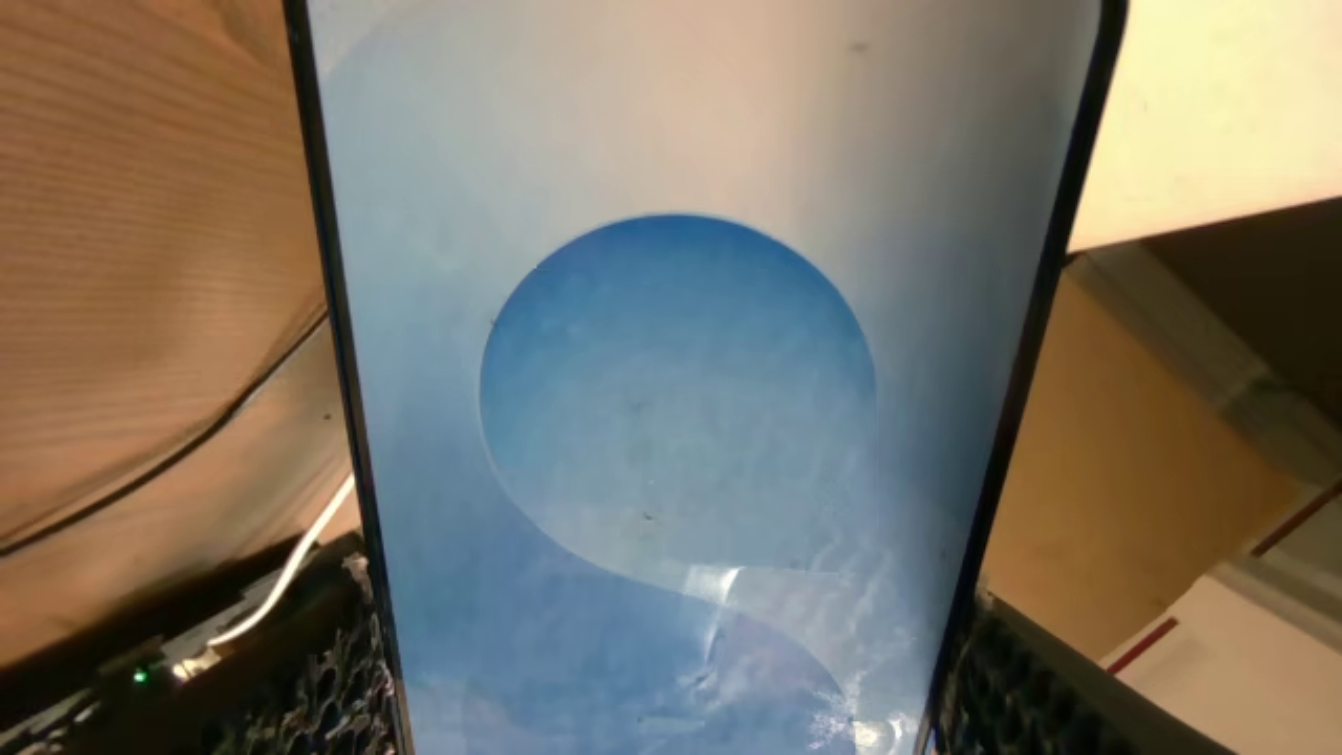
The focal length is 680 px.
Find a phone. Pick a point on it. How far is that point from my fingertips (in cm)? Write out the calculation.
Where the fingertips would meet: pixel (669, 619), depth ~ 9.5 cm
Phone: pixel (697, 212), depth ~ 6.7 cm
Forward = object depth - fingertip depth = 6.7 - 9.5 = -2.8 cm
Right of the fingertips ~ 0.3 cm
Down from the fingertips ~ -5.0 cm
Straight-line distance = sqrt(forward**2 + right**2 + down**2) = sqrt((-2.8)**2 + 0.3**2 + (-5.0)**2) = 5.7 cm
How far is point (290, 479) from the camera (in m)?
0.466
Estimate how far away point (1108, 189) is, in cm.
64.7
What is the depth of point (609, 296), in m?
0.070
